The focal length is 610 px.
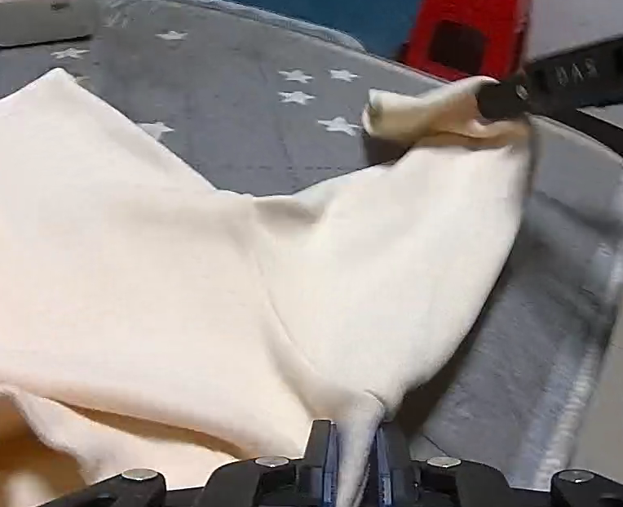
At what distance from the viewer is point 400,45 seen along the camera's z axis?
1684 millimetres

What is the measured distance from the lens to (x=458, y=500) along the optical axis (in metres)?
0.088

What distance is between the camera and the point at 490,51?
65.40 inches

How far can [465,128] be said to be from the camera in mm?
281

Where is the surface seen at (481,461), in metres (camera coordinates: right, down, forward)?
(0.054, 0.066, 0.180)

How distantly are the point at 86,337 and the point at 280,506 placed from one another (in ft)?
0.406

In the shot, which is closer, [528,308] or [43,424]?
[43,424]

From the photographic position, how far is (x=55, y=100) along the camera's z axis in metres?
0.327

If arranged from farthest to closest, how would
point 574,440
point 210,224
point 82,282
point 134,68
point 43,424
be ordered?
point 134,68, point 210,224, point 82,282, point 574,440, point 43,424

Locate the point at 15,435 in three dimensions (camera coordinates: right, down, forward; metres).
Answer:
(-0.085, 0.050, 0.151)

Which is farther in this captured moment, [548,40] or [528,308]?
[548,40]

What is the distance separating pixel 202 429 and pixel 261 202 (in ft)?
0.369

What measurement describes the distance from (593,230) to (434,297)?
0.461ft

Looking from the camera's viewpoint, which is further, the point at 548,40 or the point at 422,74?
the point at 548,40

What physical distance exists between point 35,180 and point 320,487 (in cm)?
22.5

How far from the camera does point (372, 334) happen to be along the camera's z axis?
0.663 feet

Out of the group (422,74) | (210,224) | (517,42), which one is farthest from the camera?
(517,42)

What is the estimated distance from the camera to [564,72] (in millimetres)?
209

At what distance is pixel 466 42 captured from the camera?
5.508ft

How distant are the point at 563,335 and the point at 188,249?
15.5 cm

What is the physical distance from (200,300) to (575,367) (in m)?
0.145

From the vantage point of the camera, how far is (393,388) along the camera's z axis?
18.6 centimetres

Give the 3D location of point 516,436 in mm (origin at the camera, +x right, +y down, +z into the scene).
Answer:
(68, 61, 189)
